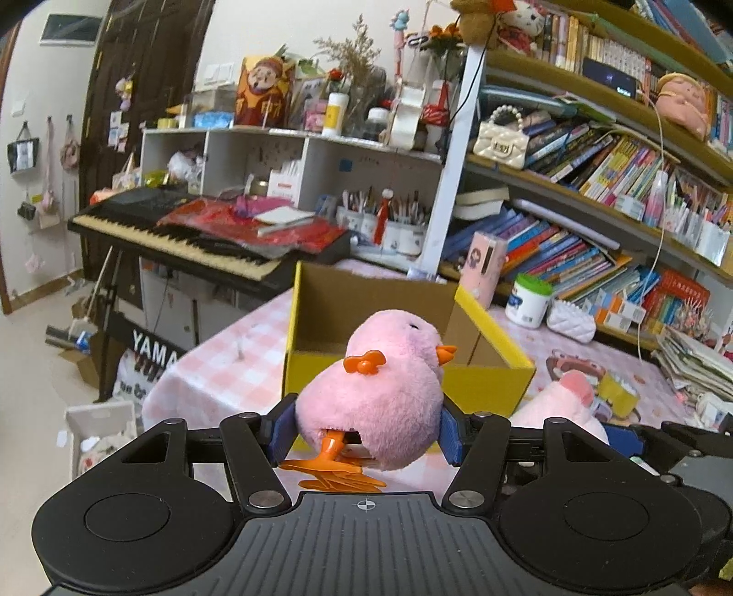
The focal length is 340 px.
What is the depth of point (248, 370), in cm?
40.7
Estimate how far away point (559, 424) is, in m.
0.089
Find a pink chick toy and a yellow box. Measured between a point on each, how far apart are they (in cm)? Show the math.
Pink chick toy: at (380, 394), depth ~ 11.2 cm
Yellow box: at (481, 388), depth ~ 30.5 cm
Difference in the image plane ~ 11.0 cm
Depth difference = 30.5 - 11.2 = 19.3 cm
Distance = sqrt(difference in the image plane**2 + depth difference**2) = sqrt(11.0**2 + 19.3**2) = 22.2 cm
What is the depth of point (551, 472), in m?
0.064
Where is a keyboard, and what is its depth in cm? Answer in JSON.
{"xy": [183, 239], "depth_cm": 73.7}
